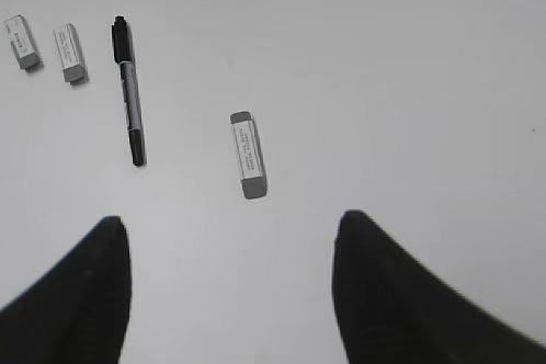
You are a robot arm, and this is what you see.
Input: Seen through the front of a slide of this image, which side holds the eraser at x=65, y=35, left or right?
Output: left
Input: If the eraser were slid straight up to the top edge of the photo, would it still be in the right half?
Output: no
